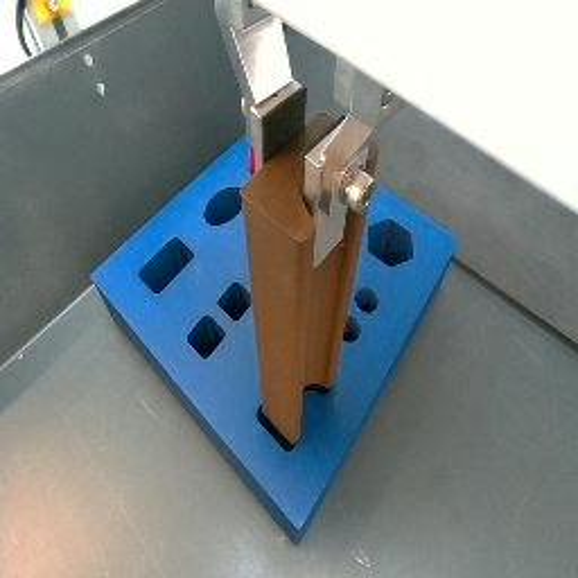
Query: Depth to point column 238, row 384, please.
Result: Roughly 252 mm.
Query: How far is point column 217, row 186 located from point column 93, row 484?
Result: Roughly 221 mm.
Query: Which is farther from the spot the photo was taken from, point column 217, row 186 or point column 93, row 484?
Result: Point column 217, row 186.
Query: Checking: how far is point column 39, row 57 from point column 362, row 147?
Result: Roughly 298 mm.
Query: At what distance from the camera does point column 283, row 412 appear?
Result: Roughly 213 mm.
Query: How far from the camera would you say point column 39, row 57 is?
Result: Roughly 280 mm.
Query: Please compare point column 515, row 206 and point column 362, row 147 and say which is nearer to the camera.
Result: Point column 362, row 147.
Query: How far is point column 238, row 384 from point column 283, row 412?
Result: Roughly 51 mm.
